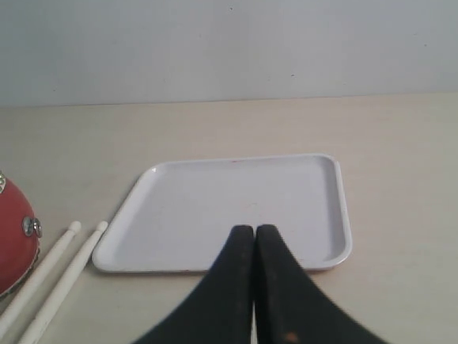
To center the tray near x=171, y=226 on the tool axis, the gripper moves 8.8 cm left and 16.4 cm down.
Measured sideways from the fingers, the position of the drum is 23.1 cm left.
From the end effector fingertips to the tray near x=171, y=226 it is 33.5 cm.
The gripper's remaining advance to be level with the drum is 24.4 cm.
